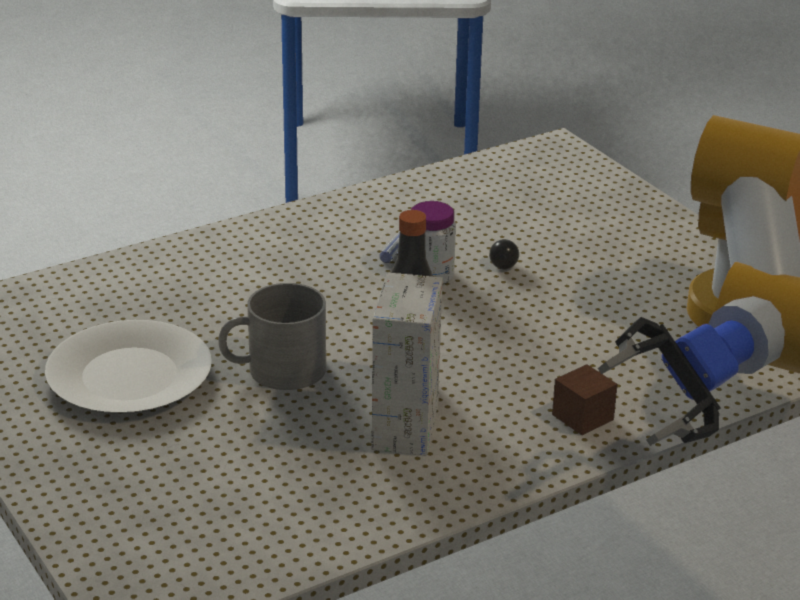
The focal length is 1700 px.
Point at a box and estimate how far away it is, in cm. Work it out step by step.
Location: (406, 363)
Opposite edges: (402, 452), (408, 274)
Size in pixels = sqrt((408 - 402)^2 + (452 - 274)^2) = 178 px
Physical size ≈ 20.0 cm
Distance = focal length * physical size / size in pixels = 1700 * 20.0 / 178 = 191.0 cm
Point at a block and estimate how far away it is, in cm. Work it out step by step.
Location: (584, 399)
Opposite edges: (580, 434), (587, 364)
Size in pixels = sqrt((587 - 580)^2 + (434 - 364)^2) = 70 px
Physical size ≈ 8.3 cm
Distance = focal length * physical size / size in pixels = 1700 * 8.3 / 70 = 201.6 cm
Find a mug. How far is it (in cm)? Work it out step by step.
Location: (283, 343)
Opposite edges: (272, 284), (272, 388)
Size in pixels = 388 - 284 = 104 px
Physical size ≈ 12.5 cm
Distance = focal length * physical size / size in pixels = 1700 * 12.5 / 104 = 204.3 cm
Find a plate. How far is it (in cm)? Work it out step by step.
Location: (128, 365)
Opposite edges: (45, 366), (210, 366)
Size in pixels = 210 - 45 = 165 px
Physical size ≈ 19.4 cm
Distance = focal length * physical size / size in pixels = 1700 * 19.4 / 165 = 199.9 cm
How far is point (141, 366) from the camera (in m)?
2.031
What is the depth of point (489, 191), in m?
2.429
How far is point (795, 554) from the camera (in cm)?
268.9
